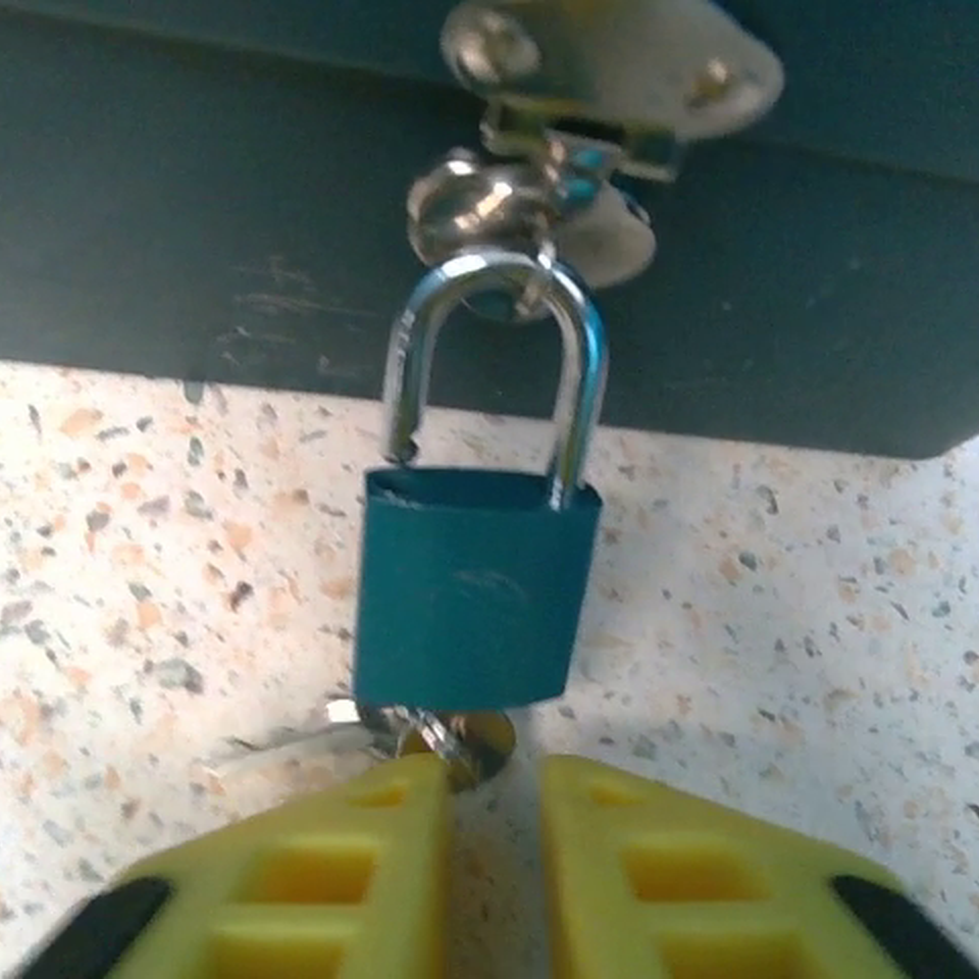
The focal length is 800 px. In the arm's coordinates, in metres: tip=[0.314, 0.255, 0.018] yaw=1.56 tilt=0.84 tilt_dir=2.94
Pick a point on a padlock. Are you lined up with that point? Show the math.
Padlock: at (478, 590)
Where the gripper would land if lowered vertically: (486, 794)
Gap right in the picture ≈ -0.005 m
Gap up in the picture ≈ 0.019 m
Picture right, in the arm's axes = (cos(yaw), sin(yaw)) = (cos(1.56), sin(1.56)) = (0.011, 1.000)
Picture up, in the arm's axes = (-sin(yaw), cos(yaw)) = (-1.000, 0.011)
Move = gap right × picture right + gap up × picture up = -0.005 × (0.011, 1.000) + 0.019 × (-1.000, 0.011) = (-0.019, -0.005) m
New position = tip + move = (0.314, 0.255) + (-0.019, -0.005) = (0.295, 0.250) m
Distance to move = √((-0.019)² + (-0.005)²) = 0.01965 m
Lined up (within 0.02 m)? 0.01965 < 0.02, so yes
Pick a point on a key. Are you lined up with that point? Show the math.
Key: at (441, 731)
Where the gripper would land if lowered vertically: (486, 794)
Gap right in the picture ≈ -0.006 m
Gap up in the picture ≈ 0.007 m
Picture right, in the arm's axes = (cos(yaw), sin(yaw)) = (cos(1.56), sin(1.56)) = (0.011, 1.000)
Picture up, in the arm's axes = (-sin(yaw), cos(yaw)) = (-1.000, 0.011)
Move = gap right × picture right + gap up × picture up = -0.006 × (0.011, 1.000) + 0.007 × (-1.000, 0.011) = (-0.007, -0.006) m
New position = tip + move = (0.314, 0.255) + (-0.007, -0.006) = (0.307, 0.249) m
Distance to move = √((-0.007)² + (-0.006)²) = 0.009 m
Lined up (within 0.02 m)? 0.009 < 0.02, so yes
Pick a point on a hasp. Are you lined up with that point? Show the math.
Hasp: at (580, 82)
Where the gripper would land if lowered vertically: (486, 794)
Gap right in the picture ≈ -0.005 m (measured in the arm's xy plane; from this camera angle, the point appears right of the landing spot)
Gap up in the picture ≈ 0.046 m
Picture right, in the arm's axes = (cos(yaw), sin(yaw)) = (cos(1.56), sin(1.56)) = (0.011, 1.000)
Picture up, in the arm's axes = (-sin(yaw), cos(yaw)) = (-1.000, 0.011)
Move = gap right × picture right + gap up × picture up = -0.005 × (0.011, 1.000) + 0.046 × (-1.000, 0.011) = (-0.046, -0.004) m
New position = tip + move = (0.314, 0.255) + (-0.046, -0.004) = (0.268, 0.251) m
Distance to move = √((-0.046)² + (-0.004)²) = 0.046 m
Lined up (within 0.02 m)? 0.046 ≥ 0.02, so no
